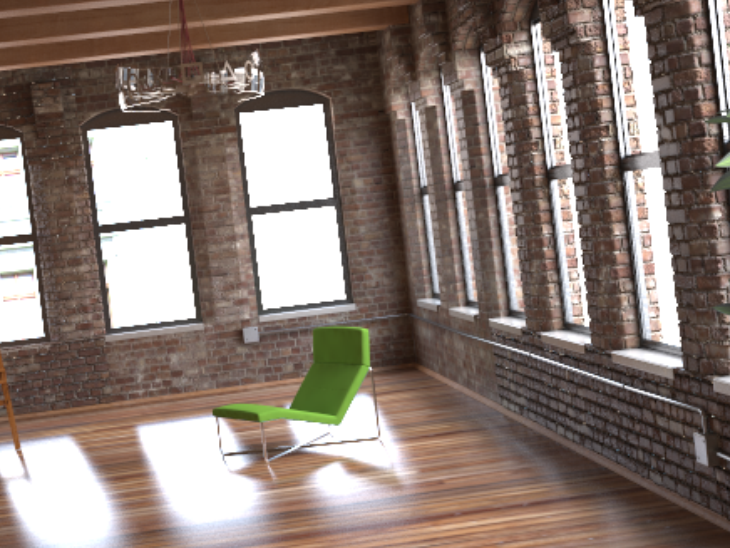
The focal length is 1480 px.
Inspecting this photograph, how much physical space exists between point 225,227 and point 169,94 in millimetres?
6659

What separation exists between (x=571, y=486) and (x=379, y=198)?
6.74 m

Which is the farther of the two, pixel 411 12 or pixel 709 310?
pixel 411 12

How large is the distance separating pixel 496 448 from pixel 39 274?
20.4ft

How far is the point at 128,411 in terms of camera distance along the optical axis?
1366cm

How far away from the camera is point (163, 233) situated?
14.4 m

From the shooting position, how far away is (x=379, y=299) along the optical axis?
1453 centimetres

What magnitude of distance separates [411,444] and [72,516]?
241 cm

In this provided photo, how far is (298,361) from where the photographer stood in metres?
14.4

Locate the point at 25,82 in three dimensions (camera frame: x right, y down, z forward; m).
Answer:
(-3.22, -1.81, 13.92)

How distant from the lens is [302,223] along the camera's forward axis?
14556 millimetres

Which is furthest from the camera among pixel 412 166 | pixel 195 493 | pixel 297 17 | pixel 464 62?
pixel 412 166

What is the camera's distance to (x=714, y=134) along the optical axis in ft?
22.1

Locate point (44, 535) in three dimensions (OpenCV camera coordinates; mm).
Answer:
(-1820, 1482, 8372)

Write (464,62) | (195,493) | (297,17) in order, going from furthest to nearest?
(297,17), (464,62), (195,493)

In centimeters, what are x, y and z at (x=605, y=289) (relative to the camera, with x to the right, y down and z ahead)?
(133, 8, 829)

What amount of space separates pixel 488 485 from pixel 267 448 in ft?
8.53

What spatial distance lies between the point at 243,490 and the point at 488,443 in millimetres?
1709

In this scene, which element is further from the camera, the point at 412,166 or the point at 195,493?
the point at 412,166

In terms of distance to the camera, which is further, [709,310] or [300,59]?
[300,59]

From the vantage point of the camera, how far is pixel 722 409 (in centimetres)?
671

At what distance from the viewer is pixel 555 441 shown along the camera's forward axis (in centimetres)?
955

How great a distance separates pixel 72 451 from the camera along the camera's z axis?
37.8ft
